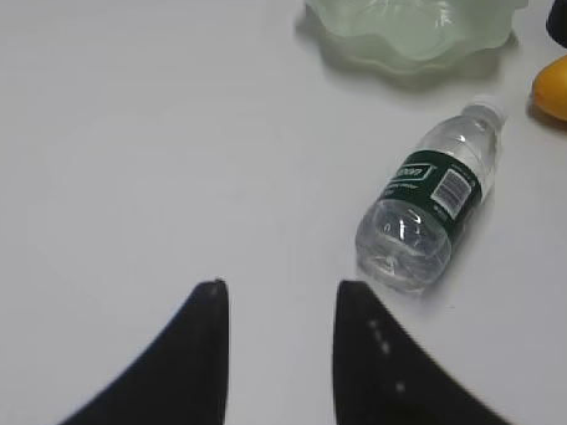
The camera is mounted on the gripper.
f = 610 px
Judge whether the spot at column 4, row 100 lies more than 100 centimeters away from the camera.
no
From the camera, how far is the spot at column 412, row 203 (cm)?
38.0 centimeters from the camera.
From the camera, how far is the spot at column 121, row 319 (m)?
0.382 meters, roughly.
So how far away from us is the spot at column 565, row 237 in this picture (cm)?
About 43.6 centimeters.
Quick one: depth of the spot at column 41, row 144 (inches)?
About 18.9 inches.
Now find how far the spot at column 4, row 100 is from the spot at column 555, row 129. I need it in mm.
They're about 461 millimeters apart.
